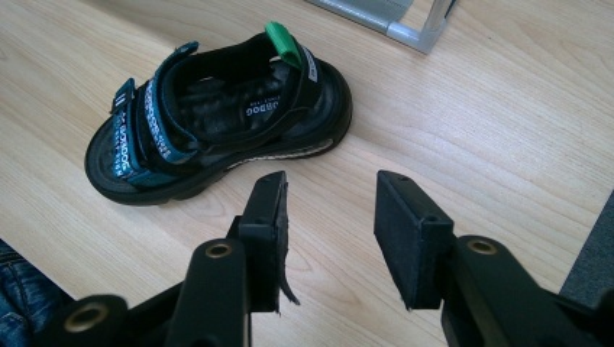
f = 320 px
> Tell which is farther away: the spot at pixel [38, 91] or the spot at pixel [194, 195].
The spot at pixel [38, 91]
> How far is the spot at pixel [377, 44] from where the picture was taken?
24.2 cm
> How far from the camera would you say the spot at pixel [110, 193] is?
21.3 cm
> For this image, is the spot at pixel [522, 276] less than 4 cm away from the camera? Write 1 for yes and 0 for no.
0
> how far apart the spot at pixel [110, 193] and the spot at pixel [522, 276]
23.2 cm
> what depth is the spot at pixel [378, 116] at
23.2 cm
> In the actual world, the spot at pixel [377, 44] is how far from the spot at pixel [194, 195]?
18.1 cm
